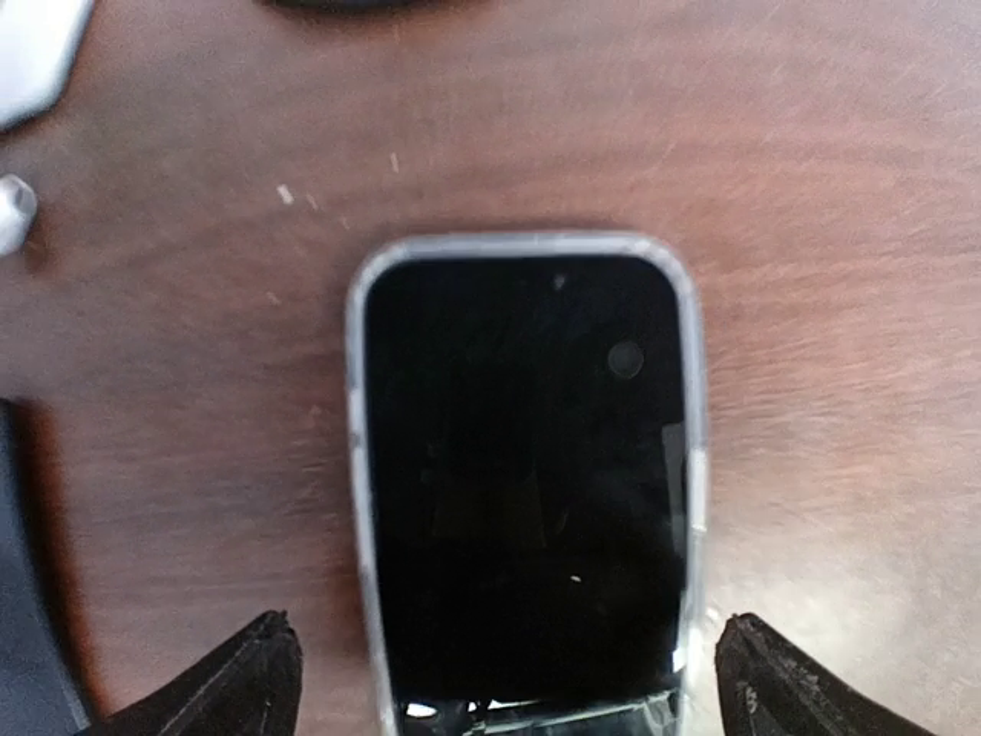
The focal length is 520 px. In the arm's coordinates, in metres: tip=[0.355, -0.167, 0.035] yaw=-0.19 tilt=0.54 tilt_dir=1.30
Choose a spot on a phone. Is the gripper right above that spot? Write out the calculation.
Phone: at (529, 459)
Spot straight below the gripper: (506, 627)
Gap right in the picture ≈ 0.005 m
Gap up in the picture ≈ 0.039 m
Picture right, in the arm's axes = (cos(yaw), sin(yaw)) = (cos(-0.19), sin(-0.19)) = (0.982, -0.189)
Picture up, in the arm's axes = (-sin(yaw), cos(yaw)) = (0.189, 0.982)
Move = gap right × picture right + gap up × picture up = 0.005 × (0.982, -0.189) + 0.039 × (0.189, 0.982) = (0.012, 0.037) m
Target = tip + move = (0.355, -0.167) + (0.012, 0.037) = (0.367, -0.130) m
Length of the move = √(0.012² + 0.037²) = 0.039 m
Lined up (within 0.02 m)? 0.039 ≥ 0.02, so no
